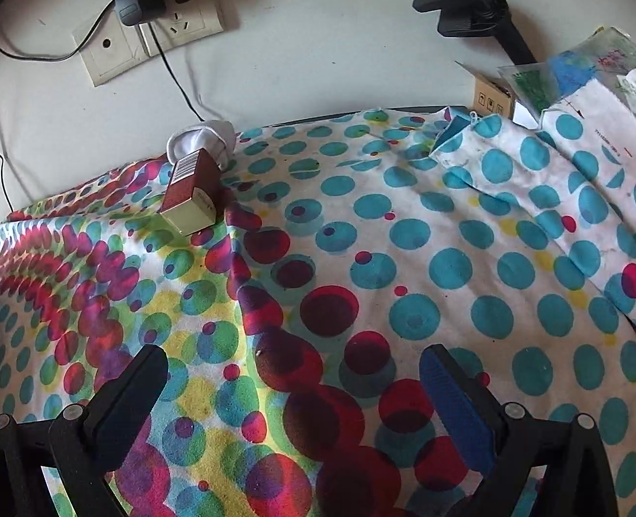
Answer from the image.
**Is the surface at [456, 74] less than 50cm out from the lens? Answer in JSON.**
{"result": true}

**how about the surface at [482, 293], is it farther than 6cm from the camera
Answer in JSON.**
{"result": true}

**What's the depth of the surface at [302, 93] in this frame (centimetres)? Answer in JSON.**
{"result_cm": 28.9}

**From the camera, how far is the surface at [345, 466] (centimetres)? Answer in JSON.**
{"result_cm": 9.4}

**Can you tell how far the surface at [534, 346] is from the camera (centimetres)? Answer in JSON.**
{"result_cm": 11.3}

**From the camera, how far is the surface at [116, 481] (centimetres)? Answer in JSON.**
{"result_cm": 9.4}

